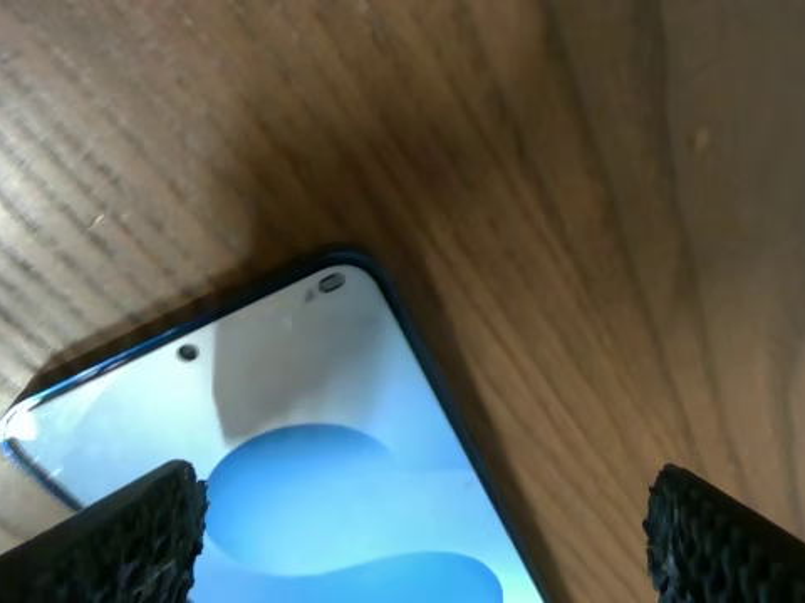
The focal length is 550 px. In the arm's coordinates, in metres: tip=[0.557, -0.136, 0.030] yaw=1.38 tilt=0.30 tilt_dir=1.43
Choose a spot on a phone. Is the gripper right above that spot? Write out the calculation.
Phone: at (285, 394)
Going straight down, the gripper lands at: (388, 405)
Error right in the image ≈ -0.021 m
Error up in the image ≈ 0.005 m
Image right, in the arm's axes = (cos(yaw), sin(yaw)) = (cos(1.38), sin(1.38)) = (0.190, 0.982)
Image up, in the arm's axes = (-sin(yaw), cos(yaw)) = (-0.982, 0.190)
Move = error right × image right + error up × image up = -0.021 × (0.190, 0.982) + 0.005 × (-0.982, 0.190) = (-0.009, -0.020) m
Goal = tip + move = (0.557, -0.136) + (-0.009, -0.020) = (0.548, -0.156) m
Distance to move = √((-0.009)² + (-0.020)²) = 0.022 m
Lined up (within 0.02 m)? 0.022 ≥ 0.02, so no
